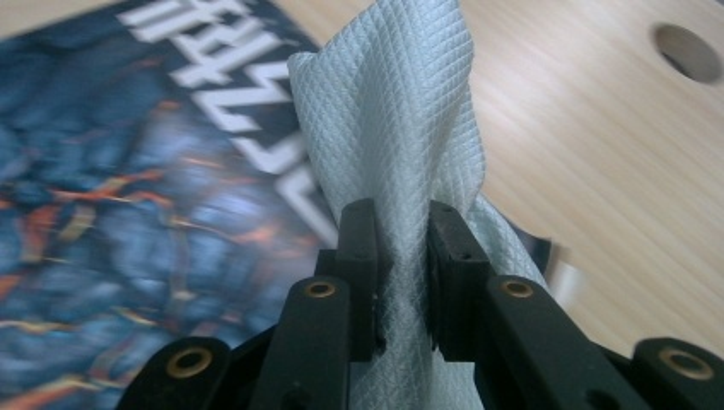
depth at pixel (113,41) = 13 cm
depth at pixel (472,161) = 11 cm
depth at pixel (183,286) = 10 cm
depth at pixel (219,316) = 10 cm
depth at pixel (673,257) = 15 cm
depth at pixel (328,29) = 17 cm
